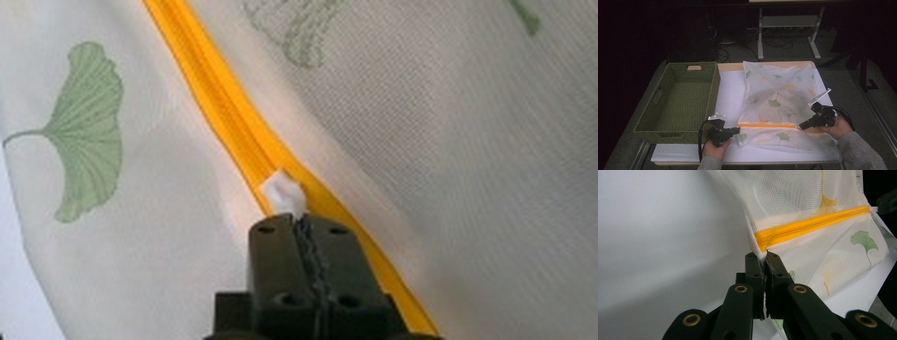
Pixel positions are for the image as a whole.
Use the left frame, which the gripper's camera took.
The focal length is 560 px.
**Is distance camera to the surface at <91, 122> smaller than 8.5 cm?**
no

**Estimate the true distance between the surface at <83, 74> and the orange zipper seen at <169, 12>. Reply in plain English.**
Roughly 4.2 cm.

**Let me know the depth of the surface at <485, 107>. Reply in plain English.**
Maybe 15.7 cm.

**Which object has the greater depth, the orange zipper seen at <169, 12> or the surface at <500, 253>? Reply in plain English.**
The orange zipper seen at <169, 12> is more distant.

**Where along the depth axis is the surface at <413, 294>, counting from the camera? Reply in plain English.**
14.8 cm, roughly.

